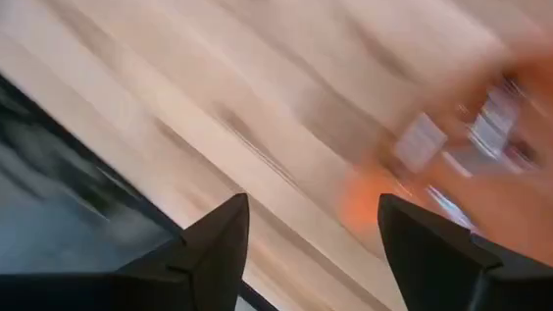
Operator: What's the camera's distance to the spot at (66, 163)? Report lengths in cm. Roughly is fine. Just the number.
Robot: 42
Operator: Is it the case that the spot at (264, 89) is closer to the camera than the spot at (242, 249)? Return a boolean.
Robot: False
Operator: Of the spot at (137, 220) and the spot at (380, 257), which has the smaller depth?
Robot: spot at (380, 257)
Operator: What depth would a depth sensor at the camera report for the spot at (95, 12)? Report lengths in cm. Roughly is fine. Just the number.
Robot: 32
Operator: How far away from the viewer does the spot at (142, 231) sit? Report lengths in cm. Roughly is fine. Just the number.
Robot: 40
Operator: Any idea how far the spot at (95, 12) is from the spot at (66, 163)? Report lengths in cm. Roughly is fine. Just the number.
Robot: 20
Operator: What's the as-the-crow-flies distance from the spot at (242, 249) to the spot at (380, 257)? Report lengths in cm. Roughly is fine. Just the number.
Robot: 22
